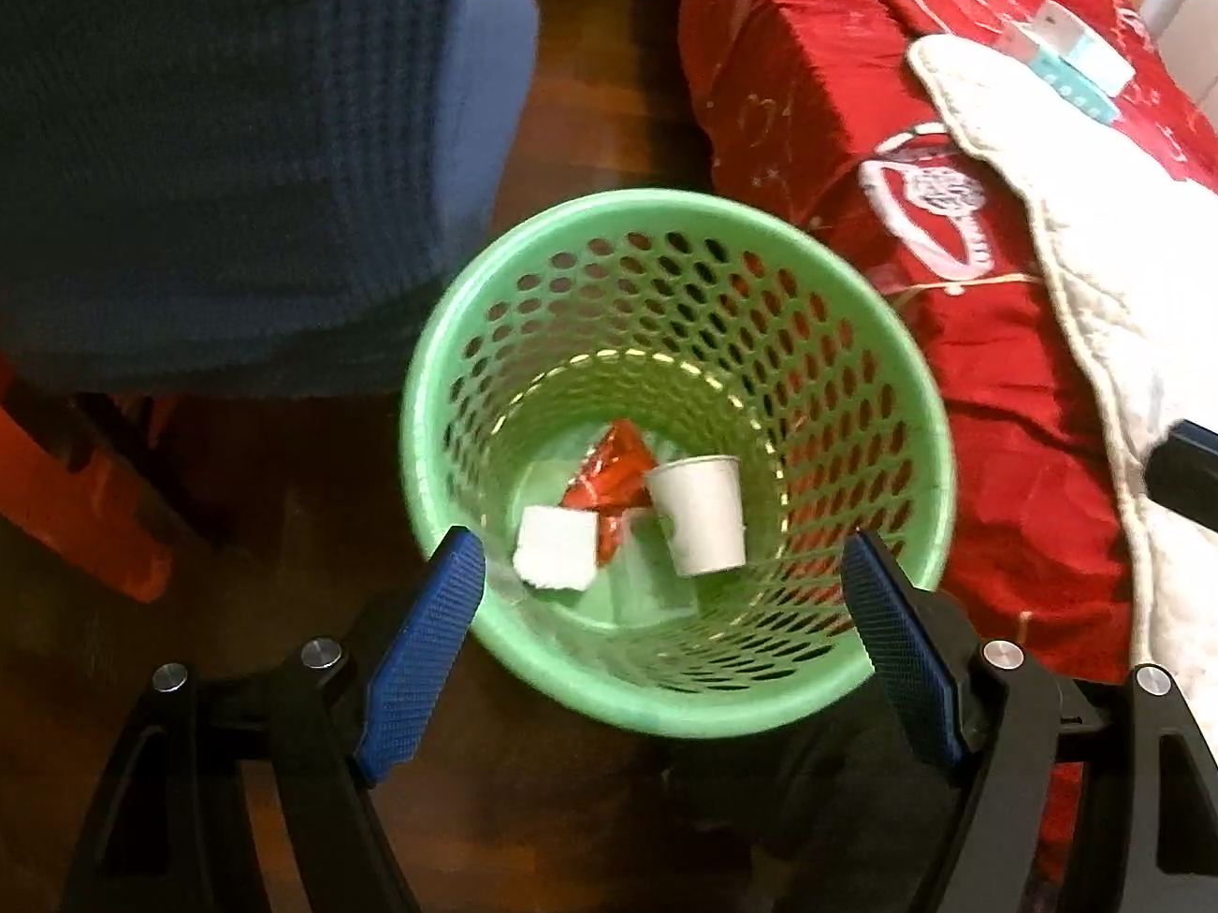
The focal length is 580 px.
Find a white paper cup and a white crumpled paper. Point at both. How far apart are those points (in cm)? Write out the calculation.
White paper cup: pixel (700, 516), depth ≈ 41.6 cm
White crumpled paper: pixel (556, 547), depth ≈ 41.0 cm
Offset in the image plane ≈ 10.9 cm
Depth offset = 41.6 - 41.0 = 0.6 cm
Straight-line distance = √(offset in the image plane² + depth offset²) = √(10.9² + 0.6²) = 10.9 cm
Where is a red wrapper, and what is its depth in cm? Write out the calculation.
Pixel: (611, 479)
Edge pixels: (580, 467), (636, 509)
Apparent size = √((636 - 580)² + (509 - 467)²) = 70 px
True size ≈ 5.5 cm
Depth = focal length × true size / apparent size = 580 × 5.5 / 70 = 45.6 cm
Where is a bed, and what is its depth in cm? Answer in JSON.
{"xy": [808, 91], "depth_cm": 50.0}
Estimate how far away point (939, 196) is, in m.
0.391
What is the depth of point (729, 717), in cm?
20.1
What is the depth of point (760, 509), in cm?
43.7
